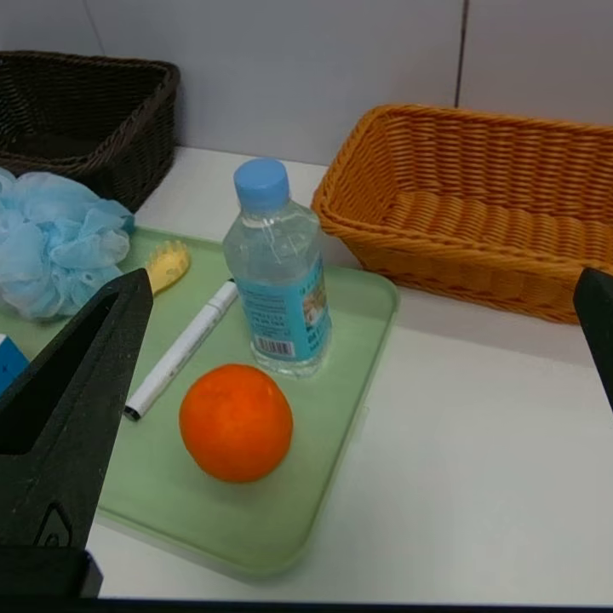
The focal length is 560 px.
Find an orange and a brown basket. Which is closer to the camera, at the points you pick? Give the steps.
Orange: pixel (235, 407), depth ≈ 34.1 cm
Brown basket: pixel (60, 113), depth ≈ 70.4 cm
Comparison: 34.1 < 70.4
Closer to the camera: orange
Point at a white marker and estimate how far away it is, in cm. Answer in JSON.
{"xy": [190, 339], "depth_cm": 46.3}
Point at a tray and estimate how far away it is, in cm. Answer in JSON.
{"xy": [238, 524], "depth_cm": 36.3}
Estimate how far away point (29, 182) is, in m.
0.442
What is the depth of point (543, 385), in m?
0.420
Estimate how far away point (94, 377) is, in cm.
9.4
